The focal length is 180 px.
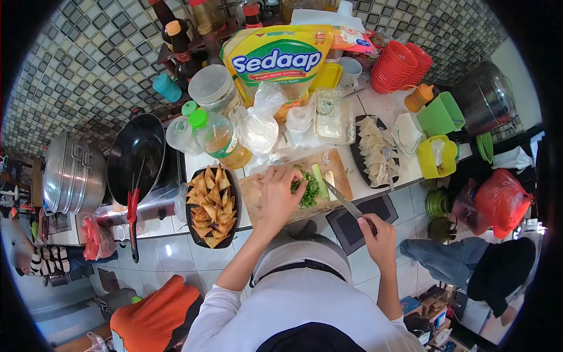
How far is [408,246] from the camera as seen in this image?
1.169m

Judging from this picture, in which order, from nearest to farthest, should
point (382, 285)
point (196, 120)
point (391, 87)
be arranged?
point (196, 120)
point (382, 285)
point (391, 87)

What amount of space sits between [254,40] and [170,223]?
0.741 metres

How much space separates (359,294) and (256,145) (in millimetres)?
372

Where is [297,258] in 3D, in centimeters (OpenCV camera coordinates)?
(5.6, 18.9, 41.3)

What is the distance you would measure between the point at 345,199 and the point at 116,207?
90.3cm

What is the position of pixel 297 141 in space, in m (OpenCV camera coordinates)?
(0.062, -0.106, 0.479)

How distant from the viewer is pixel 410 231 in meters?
1.268

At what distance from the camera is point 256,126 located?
0.380m

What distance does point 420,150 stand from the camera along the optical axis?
42.6 cm

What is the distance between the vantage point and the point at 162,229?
2.181 feet

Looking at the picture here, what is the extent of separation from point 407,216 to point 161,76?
1.892m

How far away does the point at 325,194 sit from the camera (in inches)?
15.81

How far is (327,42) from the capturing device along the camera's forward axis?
0.250 meters

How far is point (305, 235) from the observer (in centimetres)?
125.6

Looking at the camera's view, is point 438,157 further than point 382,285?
Yes

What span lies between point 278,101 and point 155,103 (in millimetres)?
660

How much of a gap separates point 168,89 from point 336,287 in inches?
22.92

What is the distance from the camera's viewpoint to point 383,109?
1.622 feet

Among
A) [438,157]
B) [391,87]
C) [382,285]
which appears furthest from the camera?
[391,87]

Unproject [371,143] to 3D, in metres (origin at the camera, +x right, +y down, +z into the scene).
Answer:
(0.277, -0.106, 0.451)

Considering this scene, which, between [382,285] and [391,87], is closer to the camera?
[382,285]
